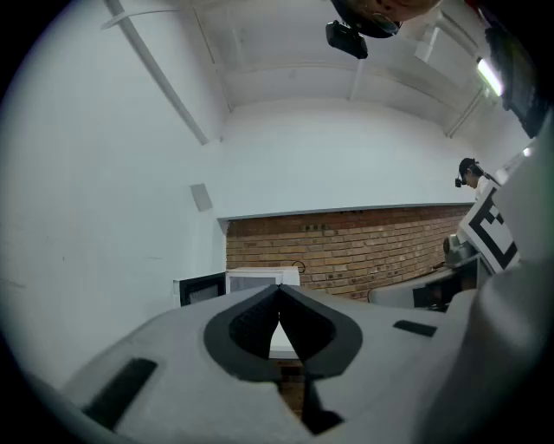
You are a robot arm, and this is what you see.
Question: what is distance of pixel <355, 294> to the camera
Measure in metres. Format: JSON
Answer: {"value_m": 0.893}

Question: What's the depth to pixel <223, 128>? Measure in metres. Format: JSON
Answer: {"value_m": 1.374}

Question: Give me the depth of pixel <337, 218>. Measure in metres. Format: JSON
Answer: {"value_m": 1.079}

